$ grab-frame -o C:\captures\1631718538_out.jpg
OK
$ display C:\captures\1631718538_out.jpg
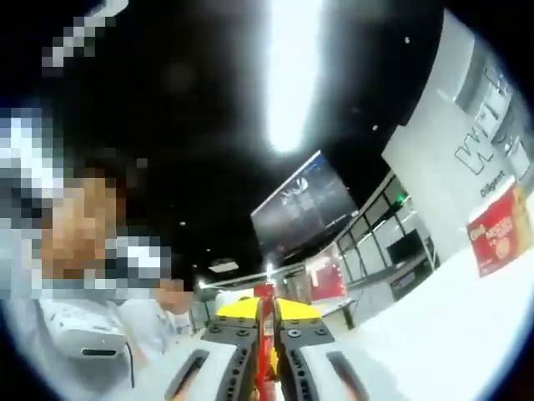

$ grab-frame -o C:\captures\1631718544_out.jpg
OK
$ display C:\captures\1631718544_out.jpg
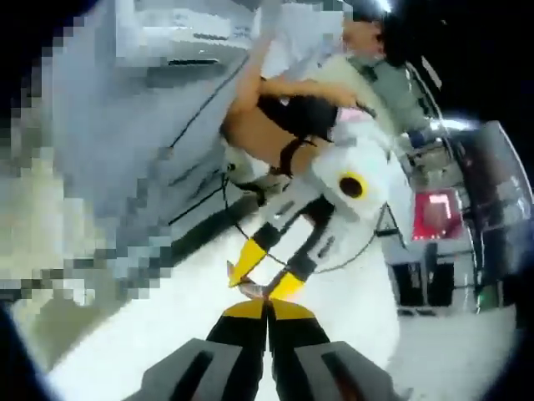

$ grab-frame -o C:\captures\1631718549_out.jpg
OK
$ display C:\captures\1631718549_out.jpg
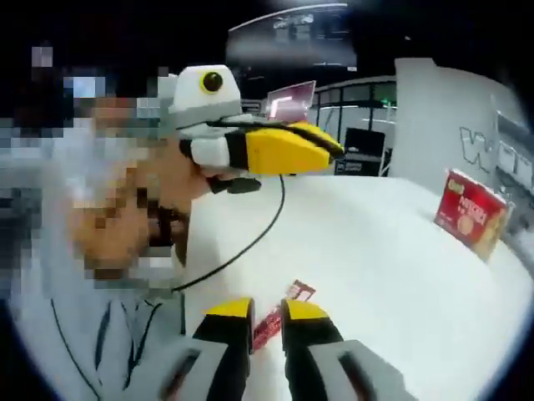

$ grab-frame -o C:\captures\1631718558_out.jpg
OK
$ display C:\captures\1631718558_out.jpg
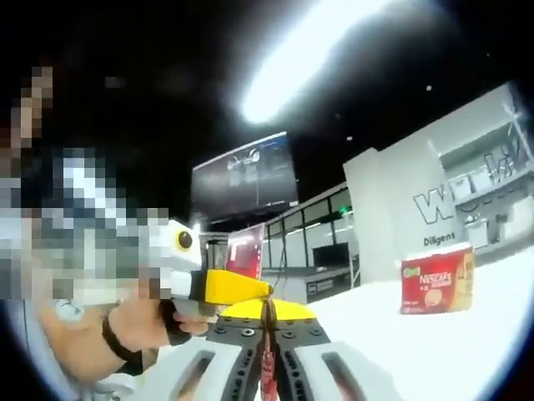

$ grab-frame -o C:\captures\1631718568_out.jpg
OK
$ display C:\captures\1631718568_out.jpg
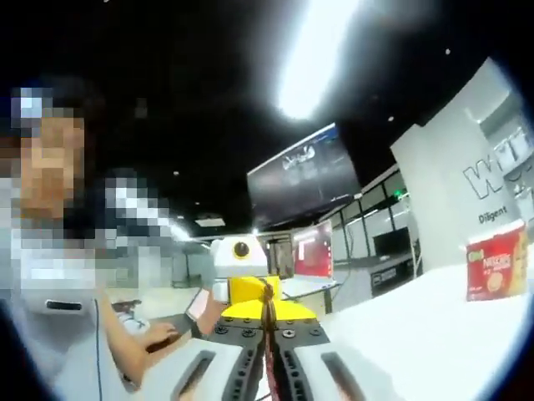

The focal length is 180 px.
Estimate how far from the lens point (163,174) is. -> 2.80 m.
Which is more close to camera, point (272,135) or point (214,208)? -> Point (272,135).
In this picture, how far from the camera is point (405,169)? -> 2.09 m.
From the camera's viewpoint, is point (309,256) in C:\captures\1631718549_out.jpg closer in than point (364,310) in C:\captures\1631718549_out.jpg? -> No.
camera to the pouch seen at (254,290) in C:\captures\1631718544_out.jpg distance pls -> 0.15 m.
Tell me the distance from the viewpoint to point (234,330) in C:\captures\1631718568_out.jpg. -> 0.07 m.
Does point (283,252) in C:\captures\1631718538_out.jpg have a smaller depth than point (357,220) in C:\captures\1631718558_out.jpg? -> Yes.
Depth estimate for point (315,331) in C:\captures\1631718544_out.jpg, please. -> 0.07 m.
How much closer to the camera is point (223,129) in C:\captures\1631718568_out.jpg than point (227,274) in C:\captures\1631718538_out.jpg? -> 2.68 m.
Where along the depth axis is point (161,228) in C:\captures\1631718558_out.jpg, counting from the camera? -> 0.18 m.
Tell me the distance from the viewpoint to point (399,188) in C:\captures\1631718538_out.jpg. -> 2.90 m.
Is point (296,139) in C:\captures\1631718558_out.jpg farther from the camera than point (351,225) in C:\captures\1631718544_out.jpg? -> Yes.
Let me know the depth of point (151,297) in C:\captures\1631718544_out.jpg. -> 0.21 m.
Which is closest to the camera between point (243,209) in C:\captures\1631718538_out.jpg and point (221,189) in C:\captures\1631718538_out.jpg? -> Point (221,189) in C:\captures\1631718538_out.jpg.
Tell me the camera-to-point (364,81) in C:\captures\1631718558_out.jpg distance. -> 1.33 m.
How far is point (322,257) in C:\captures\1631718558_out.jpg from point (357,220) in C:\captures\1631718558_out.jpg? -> 1.30 m.
